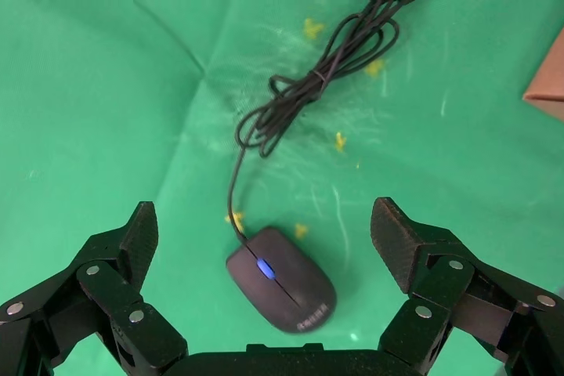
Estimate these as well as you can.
1. What's the minimum gripper opening that fits around the mouse at 282,280? I need it in inches.
2.4
